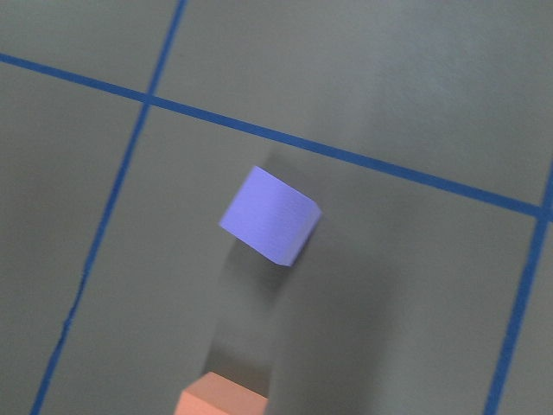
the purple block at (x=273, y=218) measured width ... 7.6cm.
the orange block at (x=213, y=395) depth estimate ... 33.8cm.
